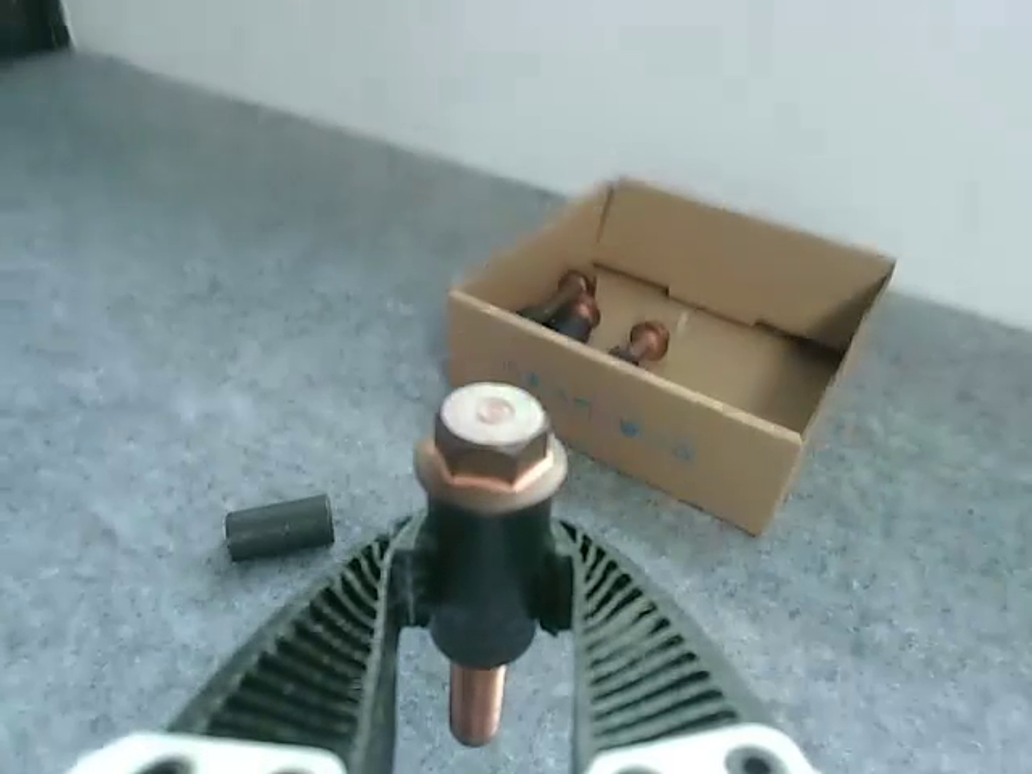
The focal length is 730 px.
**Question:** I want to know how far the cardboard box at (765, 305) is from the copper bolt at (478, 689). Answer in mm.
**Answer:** Roughly 297 millimeters in a straight line.

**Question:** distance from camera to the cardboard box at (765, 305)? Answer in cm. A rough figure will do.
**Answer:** About 38 centimeters.

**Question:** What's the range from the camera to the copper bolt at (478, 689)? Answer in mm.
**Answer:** Roughly 124 millimeters from the viewpoint.

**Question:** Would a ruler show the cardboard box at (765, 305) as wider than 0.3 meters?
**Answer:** No

